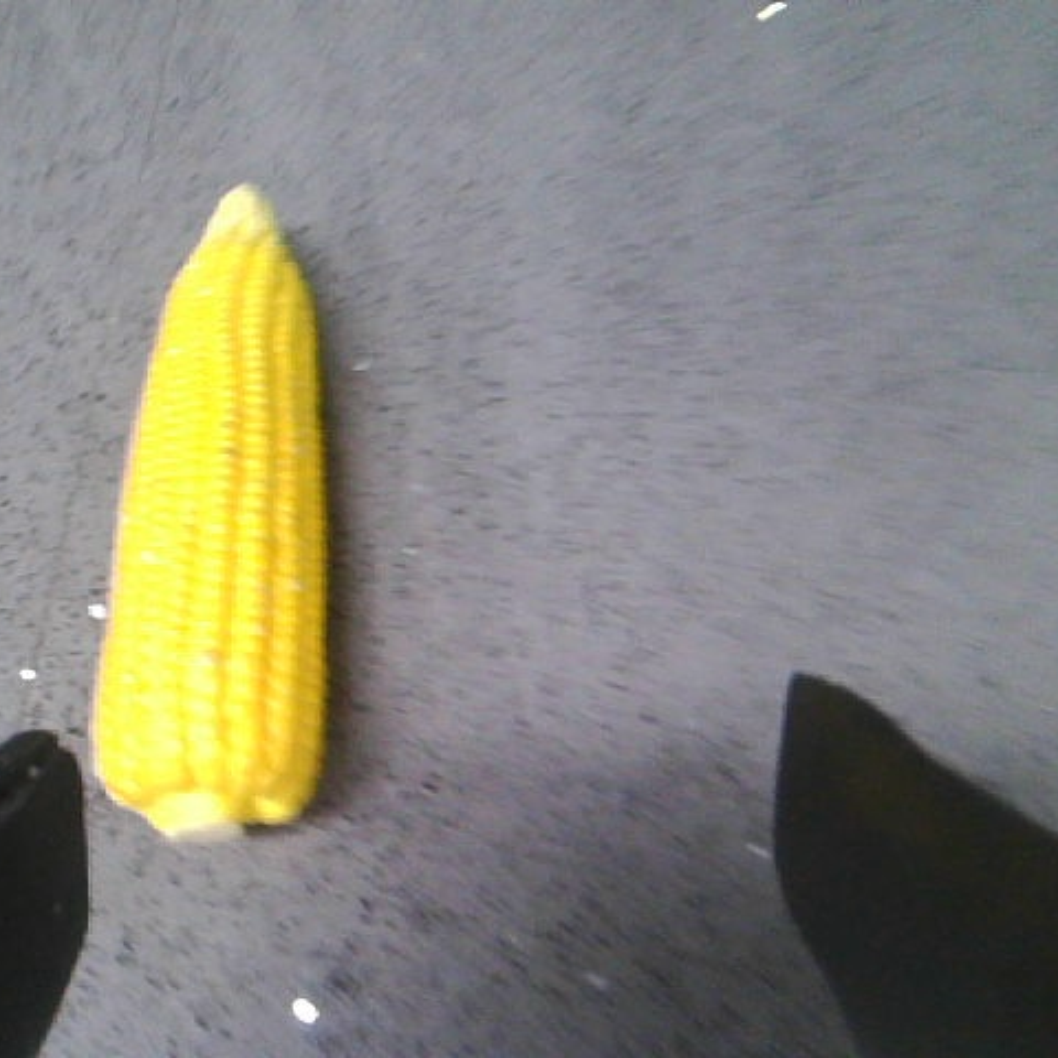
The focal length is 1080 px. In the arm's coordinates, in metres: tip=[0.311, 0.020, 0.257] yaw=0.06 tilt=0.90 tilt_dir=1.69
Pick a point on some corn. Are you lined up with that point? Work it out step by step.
Corn: at (210, 695)
Where the gripper would land, going straight down: (495, 983)
Error right in the image ≈ -0.054 m
Error up in the image ≈ 0.048 m
Image right, in the arm's axes = (cos(yaw), sin(yaw)) = (cos(0.06), sin(0.06)) = (0.998, 0.060)
Image up, in the arm's axes = (-sin(yaw), cos(yaw)) = (-0.060, 0.998)
Move = error right * image right + error up * image up = -0.054 * (0.998, 0.060) + 0.048 * (-0.060, 0.998) = (-0.057, 0.045) m
Target = tip + move = (0.311, 0.020) + (-0.057, 0.045) = (0.254, 0.065) m
Length of the move = sqrt((-0.057)^2 + 0.045^2) = 0.073 m
Lined up (within 0.02 m)? 0.073 >= 0.02, so no
